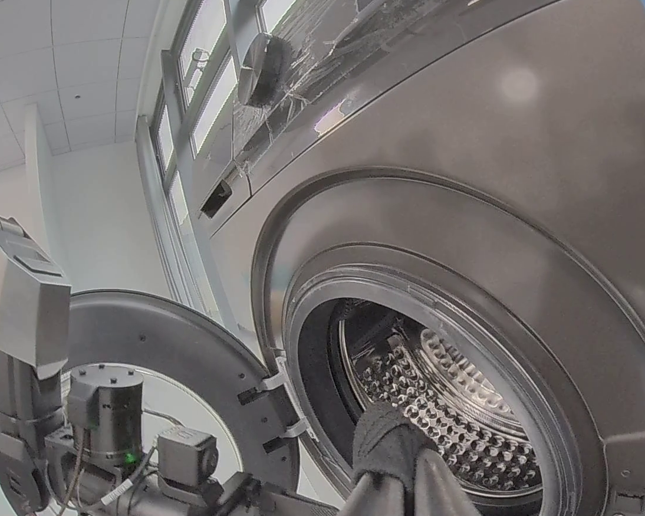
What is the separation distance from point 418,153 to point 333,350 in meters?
0.309

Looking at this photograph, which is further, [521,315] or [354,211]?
[354,211]

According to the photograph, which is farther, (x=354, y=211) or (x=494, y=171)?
(x=354, y=211)

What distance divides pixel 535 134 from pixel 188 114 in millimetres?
2920

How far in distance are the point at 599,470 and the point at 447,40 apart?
24.4cm

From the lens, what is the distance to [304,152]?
222 millimetres

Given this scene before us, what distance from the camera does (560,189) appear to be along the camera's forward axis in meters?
0.096

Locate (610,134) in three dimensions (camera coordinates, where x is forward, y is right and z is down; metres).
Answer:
(0.076, 0.100, -0.049)

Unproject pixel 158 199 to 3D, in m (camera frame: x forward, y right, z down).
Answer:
(3.658, -2.014, -0.717)

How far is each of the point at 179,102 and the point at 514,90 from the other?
3.255m

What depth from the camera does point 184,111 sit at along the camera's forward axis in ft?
8.740

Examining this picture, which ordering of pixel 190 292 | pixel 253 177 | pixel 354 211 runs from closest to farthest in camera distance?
pixel 354 211
pixel 253 177
pixel 190 292

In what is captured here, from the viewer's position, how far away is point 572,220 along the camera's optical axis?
0.313ft

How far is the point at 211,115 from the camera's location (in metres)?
2.225

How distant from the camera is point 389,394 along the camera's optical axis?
17.31 inches

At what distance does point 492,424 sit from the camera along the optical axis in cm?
40.5

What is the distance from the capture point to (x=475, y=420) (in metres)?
0.421

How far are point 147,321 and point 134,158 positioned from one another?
170.56 inches

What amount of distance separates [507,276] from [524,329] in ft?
0.101

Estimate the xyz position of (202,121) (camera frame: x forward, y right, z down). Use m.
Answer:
(2.408, -1.001, -1.098)

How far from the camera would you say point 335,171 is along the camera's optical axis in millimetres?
201

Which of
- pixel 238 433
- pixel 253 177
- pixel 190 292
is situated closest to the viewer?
pixel 253 177
